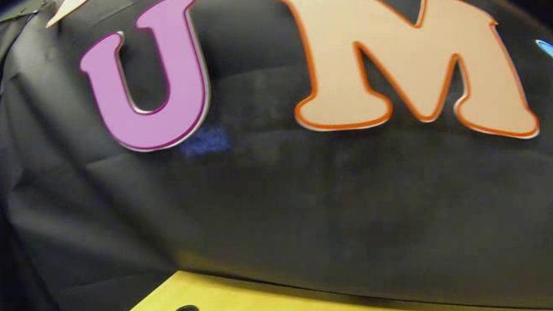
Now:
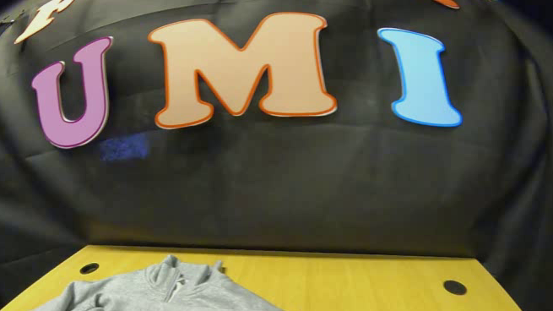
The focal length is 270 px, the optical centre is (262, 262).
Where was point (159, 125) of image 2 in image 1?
[303, 123]
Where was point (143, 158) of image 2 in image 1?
[268, 170]
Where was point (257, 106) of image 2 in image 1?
[453, 112]
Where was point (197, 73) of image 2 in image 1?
[359, 47]
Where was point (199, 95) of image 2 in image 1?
[367, 82]
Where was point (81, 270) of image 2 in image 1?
out of view
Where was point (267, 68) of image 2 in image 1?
[457, 58]
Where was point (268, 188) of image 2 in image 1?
[454, 231]
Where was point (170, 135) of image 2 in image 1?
[312, 141]
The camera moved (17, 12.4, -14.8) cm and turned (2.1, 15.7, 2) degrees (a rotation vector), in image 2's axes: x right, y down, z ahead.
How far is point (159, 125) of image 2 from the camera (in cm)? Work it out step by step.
In image 1: (303, 123)
Lens distortion: too large to triangulate
Depth ≈ 46.5 cm
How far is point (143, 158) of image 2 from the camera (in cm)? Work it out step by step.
In image 1: (268, 170)
Lens distortion: too large to triangulate
Depth ≈ 51.8 cm
